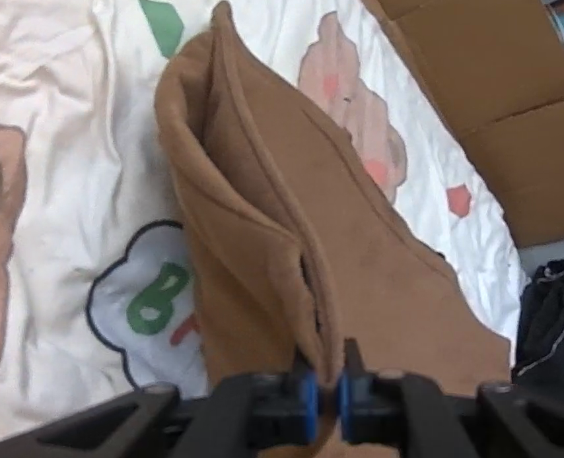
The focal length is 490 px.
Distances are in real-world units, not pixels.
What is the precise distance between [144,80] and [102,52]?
0.04 metres

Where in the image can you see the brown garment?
(261,195)

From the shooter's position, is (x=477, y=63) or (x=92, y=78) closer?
(x=92, y=78)

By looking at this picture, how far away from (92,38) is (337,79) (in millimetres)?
246

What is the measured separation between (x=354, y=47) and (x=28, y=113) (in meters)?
0.36

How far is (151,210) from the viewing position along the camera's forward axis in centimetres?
28.7

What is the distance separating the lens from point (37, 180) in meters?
0.24

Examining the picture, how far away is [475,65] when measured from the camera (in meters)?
0.64

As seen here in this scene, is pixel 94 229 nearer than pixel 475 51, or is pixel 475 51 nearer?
pixel 94 229

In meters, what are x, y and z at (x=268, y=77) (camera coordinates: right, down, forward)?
(-0.012, -0.120, 0.377)

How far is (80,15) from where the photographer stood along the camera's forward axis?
274 mm

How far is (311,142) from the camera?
394mm

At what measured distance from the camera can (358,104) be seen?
0.47m

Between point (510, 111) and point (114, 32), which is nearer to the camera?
point (114, 32)

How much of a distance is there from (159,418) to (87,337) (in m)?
0.18

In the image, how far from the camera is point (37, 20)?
250 millimetres

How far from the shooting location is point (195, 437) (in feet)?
0.26

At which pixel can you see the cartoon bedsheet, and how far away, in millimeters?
(30, 36), 247 millimeters

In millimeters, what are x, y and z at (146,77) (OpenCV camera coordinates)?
(-91, -100, 307)
